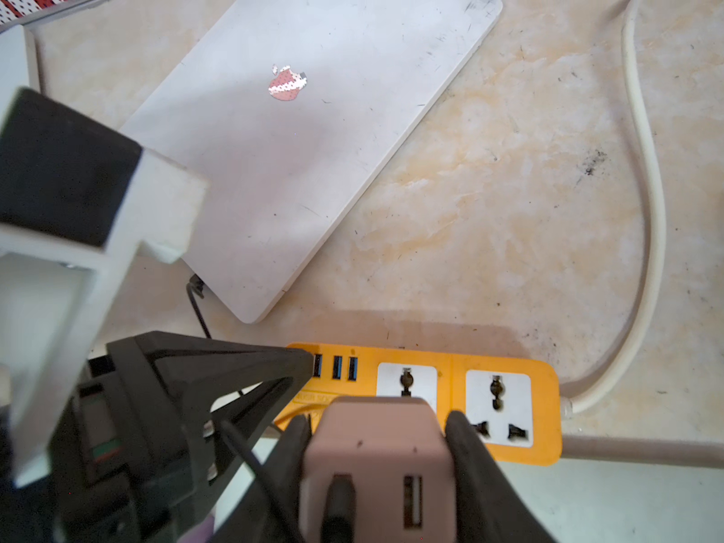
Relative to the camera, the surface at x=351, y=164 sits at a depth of 227 millimeters.
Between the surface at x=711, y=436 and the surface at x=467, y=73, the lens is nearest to the surface at x=711, y=436.
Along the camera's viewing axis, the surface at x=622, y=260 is 192 millimeters out.
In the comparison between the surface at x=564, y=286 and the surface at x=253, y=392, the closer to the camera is the surface at x=253, y=392.
